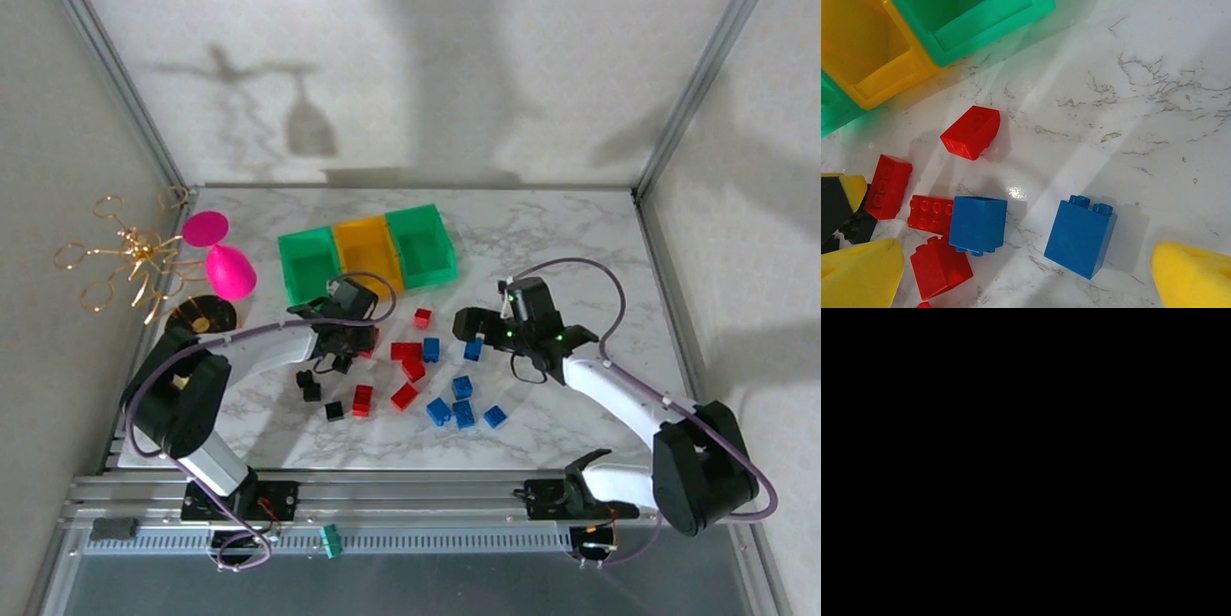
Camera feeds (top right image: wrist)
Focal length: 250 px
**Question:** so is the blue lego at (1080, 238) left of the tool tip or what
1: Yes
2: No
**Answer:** 2

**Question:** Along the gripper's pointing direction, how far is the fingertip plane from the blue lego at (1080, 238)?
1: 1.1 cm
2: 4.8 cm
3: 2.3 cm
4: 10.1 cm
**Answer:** 2

